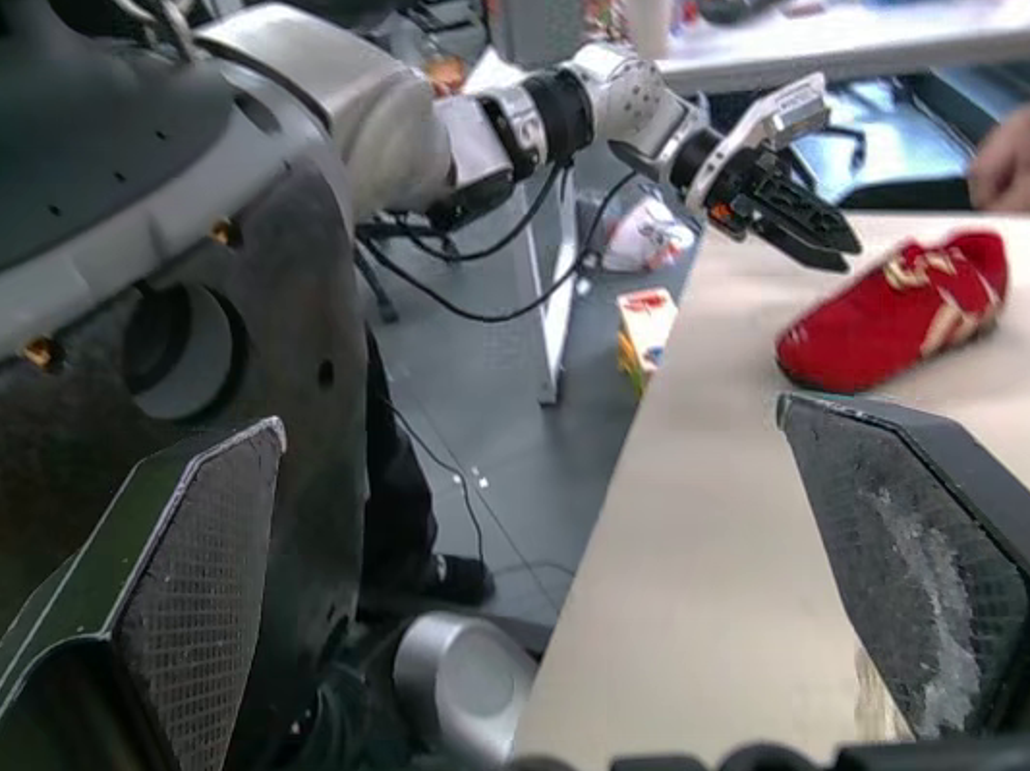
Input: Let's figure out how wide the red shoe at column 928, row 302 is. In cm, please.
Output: 6.6 cm
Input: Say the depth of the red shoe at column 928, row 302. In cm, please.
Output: 45.7 cm
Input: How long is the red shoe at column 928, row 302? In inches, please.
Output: 6.0 in
